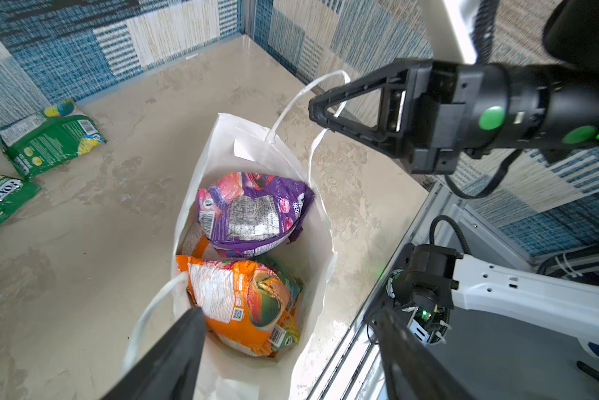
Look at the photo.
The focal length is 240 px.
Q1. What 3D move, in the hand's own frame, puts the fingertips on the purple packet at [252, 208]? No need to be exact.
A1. Left 0.04 m, down 0.06 m and forward 0.18 m

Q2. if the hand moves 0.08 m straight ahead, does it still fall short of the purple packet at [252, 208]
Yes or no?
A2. Yes

